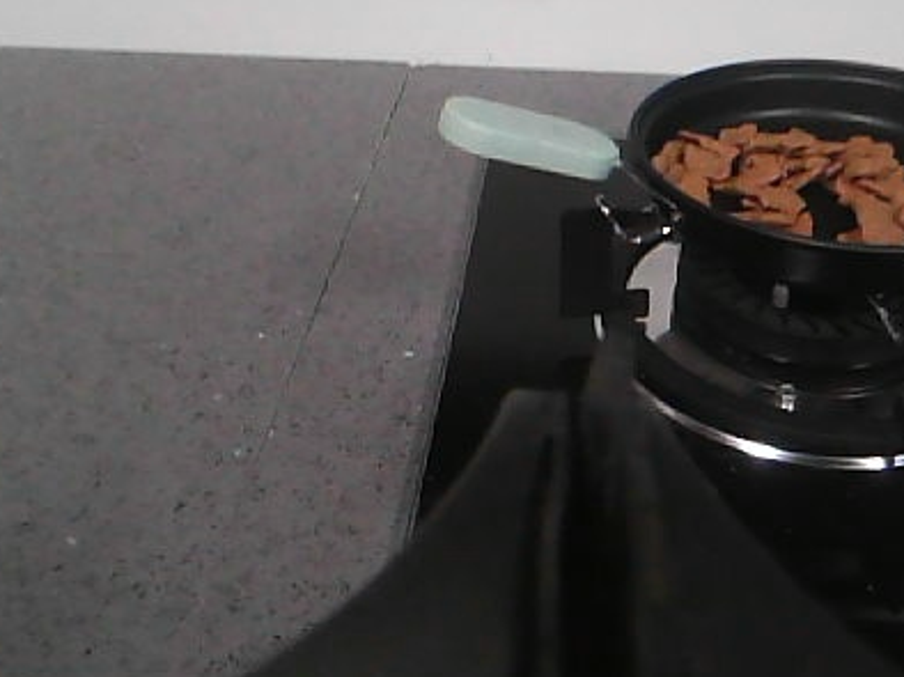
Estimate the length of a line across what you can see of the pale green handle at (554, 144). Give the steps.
True span: about 6.3 cm
Opposite edges: (442, 118), (618, 160)
Span in pixels = sqrt((618 - 442)^2 + (160 - 118)^2) = 181 px
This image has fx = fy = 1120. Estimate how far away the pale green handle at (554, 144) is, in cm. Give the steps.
Depth = focal length * true span / span in pixels = 1120 * 6.3 / 181 = 39.0 cm
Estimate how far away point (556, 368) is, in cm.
45.0
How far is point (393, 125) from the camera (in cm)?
63.8
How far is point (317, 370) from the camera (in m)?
0.45
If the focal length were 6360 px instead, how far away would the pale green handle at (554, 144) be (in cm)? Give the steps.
Depth = focal length * true span / span in pixels = 6360 * 6.3 / 181 = 221.4 cm
